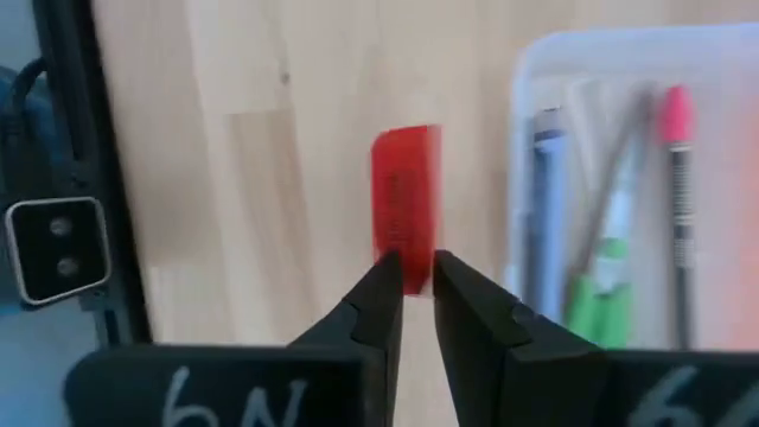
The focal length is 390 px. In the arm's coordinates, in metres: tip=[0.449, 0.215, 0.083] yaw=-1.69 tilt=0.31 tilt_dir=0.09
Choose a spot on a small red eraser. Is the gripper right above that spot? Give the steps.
Small red eraser: pixel (404, 195)
Going straight down, the gripper lands at: (415, 281)
Offset right in the picture ~ -0.003 m
Offset up in the picture ~ 0.024 m
Picture right, in the arm's axes = (cos(yaw), sin(yaw)) = (cos(-1.69), sin(-1.69)) = (-0.119, -0.993)
Picture up, in the arm's axes = (-sin(yaw), cos(yaw)) = (0.993, -0.119)
Move = offset right * picture right + offset up * picture up = -0.003 * (-0.119, -0.993) + 0.024 * (0.993, -0.119) = (0.024, 0.000) m
New position = tip + move = (0.449, 0.215) + (0.024, 0.000) = (0.473, 0.215) m
Length of the move = sqrt(0.024**2 + 0.000**2) = 0.024 m
Lined up (within 0.02 m)? 0.024 >= 0.02, so no
